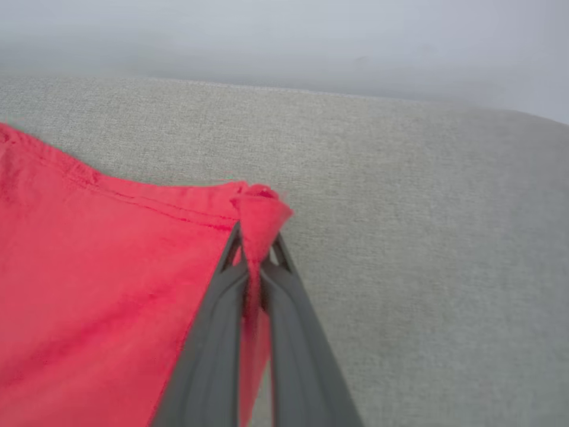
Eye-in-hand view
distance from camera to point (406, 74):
415 mm
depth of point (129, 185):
224 mm
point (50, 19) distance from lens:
336 mm
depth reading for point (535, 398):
211 mm
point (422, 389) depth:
202 mm
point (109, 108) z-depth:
255 mm
